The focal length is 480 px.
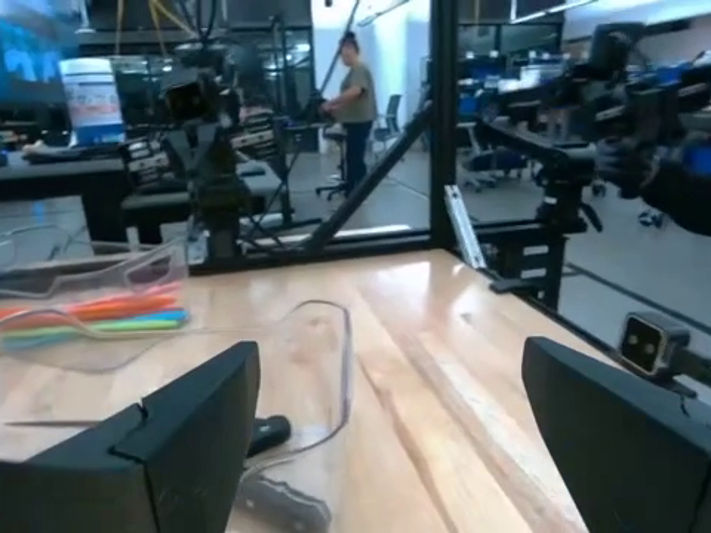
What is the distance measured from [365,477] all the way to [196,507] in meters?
0.271

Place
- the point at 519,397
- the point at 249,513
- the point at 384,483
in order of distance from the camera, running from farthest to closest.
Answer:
the point at 519,397
the point at 384,483
the point at 249,513

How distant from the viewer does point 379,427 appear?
0.370m

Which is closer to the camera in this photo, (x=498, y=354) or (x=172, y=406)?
(x=172, y=406)

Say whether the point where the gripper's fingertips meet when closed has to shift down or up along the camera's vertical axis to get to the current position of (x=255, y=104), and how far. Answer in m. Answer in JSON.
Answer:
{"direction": "up", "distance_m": 0.209}

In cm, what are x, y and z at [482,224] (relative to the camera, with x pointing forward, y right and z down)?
(85.0, 22.1, -7.4)

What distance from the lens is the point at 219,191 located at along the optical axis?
69.6 centimetres

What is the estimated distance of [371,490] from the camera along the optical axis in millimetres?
310

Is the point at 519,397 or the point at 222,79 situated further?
the point at 222,79

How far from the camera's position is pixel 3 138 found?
1.018m

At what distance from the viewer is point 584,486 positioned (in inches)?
3.32

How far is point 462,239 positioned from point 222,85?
402 millimetres

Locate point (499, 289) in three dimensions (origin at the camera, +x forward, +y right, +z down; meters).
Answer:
(0.614, 0.183, 0.029)

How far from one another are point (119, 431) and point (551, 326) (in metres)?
0.520

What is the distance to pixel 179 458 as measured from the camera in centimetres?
6.7

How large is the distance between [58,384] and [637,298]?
269.7 centimetres

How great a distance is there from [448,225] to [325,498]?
55.4 cm

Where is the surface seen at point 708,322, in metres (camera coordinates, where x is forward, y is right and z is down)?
(2.224, 1.618, 0.255)

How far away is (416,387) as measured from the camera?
1.384 feet

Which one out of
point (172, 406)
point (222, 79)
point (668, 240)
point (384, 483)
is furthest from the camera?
point (668, 240)

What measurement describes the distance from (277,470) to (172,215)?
2.606ft

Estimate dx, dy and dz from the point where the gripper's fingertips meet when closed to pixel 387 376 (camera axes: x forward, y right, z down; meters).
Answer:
(0.330, 0.022, 0.081)

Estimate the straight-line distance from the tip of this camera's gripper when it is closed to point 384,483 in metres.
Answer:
0.240

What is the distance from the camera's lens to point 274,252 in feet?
2.439

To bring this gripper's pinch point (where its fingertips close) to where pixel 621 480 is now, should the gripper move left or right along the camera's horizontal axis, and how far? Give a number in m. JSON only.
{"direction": "right", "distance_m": 0.034}

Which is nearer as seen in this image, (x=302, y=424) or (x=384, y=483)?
(x=384, y=483)

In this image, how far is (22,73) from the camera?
0.984m
